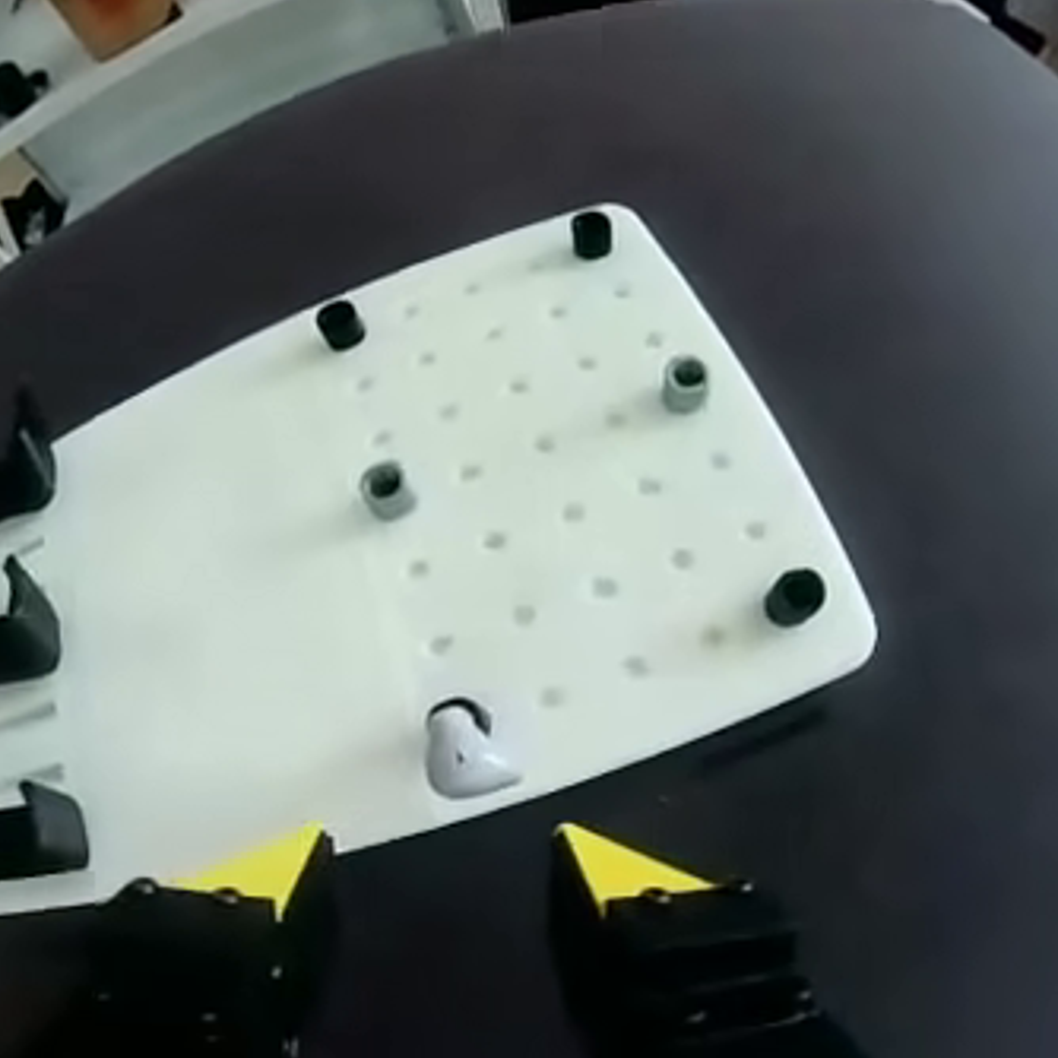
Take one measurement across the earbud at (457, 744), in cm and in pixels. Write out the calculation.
Actual size ≈ 1.9 cm
Edges: (437, 705), (484, 795)
Apparent size = √((484 - 437)² + (795 - 705)²) = 102 px
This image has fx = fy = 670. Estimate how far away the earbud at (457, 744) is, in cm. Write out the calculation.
Depth = focal length · actual size / apparent size = 670 · 1.9 / 102 = 12.5 cm
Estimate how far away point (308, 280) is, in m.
0.212
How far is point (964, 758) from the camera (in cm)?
12.7
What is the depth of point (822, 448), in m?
0.158
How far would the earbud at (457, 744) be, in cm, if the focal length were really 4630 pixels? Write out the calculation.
Depth = focal length · actual size / apparent size = 4630 · 1.9 / 102 = 86.2 cm
